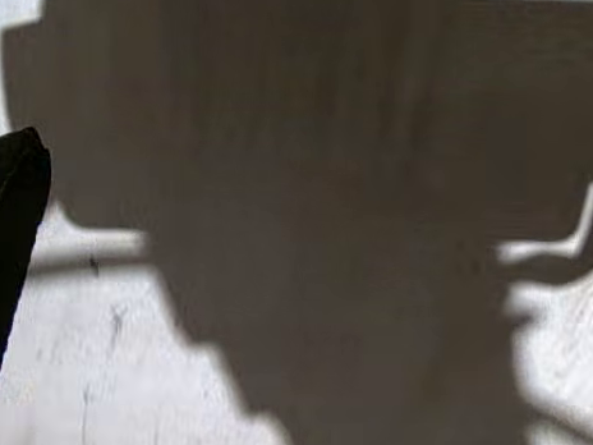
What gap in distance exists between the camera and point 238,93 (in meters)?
0.172

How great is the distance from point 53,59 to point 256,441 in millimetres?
114

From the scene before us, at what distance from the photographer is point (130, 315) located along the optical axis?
0.200m

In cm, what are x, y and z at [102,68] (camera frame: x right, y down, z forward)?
(-4.0, -3.2, 16.8)

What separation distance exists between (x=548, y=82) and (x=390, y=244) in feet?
0.164

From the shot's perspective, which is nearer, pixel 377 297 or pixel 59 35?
pixel 59 35

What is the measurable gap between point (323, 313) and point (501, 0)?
0.274 feet

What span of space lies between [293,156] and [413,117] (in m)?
0.027

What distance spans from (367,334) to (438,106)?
0.062m

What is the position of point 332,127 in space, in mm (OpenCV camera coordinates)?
(7, -20, 177)

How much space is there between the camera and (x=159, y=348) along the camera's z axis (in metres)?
0.206

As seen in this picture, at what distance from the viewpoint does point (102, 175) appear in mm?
181

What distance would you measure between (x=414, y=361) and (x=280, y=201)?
57 millimetres

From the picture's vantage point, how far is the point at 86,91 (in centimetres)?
17.1

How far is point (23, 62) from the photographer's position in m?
0.167

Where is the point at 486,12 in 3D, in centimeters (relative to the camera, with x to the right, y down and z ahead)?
(3.7, -4.2, 16.4)

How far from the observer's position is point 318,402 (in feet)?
0.711

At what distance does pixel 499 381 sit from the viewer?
21.4 centimetres

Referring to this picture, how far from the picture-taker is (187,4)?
0.162 metres
